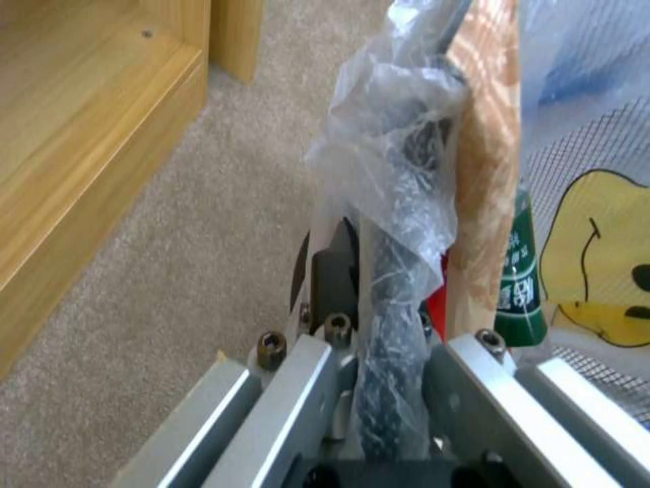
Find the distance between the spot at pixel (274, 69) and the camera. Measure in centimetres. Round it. approximately 69 centimetres
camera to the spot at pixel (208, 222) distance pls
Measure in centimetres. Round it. approximately 50 centimetres
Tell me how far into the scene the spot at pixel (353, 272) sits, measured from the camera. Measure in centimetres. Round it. approximately 12 centimetres
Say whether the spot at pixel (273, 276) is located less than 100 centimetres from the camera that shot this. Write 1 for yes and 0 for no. 1
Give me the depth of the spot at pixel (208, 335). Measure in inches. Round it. approximately 17 inches
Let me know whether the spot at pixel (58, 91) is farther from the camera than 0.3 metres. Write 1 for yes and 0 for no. 1
